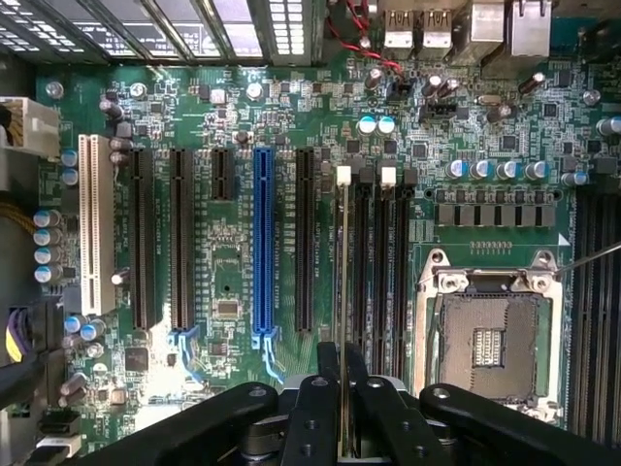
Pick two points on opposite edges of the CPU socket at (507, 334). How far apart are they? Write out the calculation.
Physical size ≈ 7.7 cm
Endpoints: (416, 333), (561, 335)
Size in pixels = √((561 - 416)² + (335 - 333)²) = 145 px
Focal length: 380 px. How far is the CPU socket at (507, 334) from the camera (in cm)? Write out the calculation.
Distance from the camera = focal length × physical size / size in pixels = 380 × 7.7 / 145 = 20.2 cm
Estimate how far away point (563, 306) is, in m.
0.197
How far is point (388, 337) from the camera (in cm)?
19.6
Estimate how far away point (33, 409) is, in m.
0.175
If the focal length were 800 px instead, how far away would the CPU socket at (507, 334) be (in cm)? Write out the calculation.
Distance from the camera = focal length × physical size / size in pixels = 800 × 7.7 / 145 = 42.5 cm
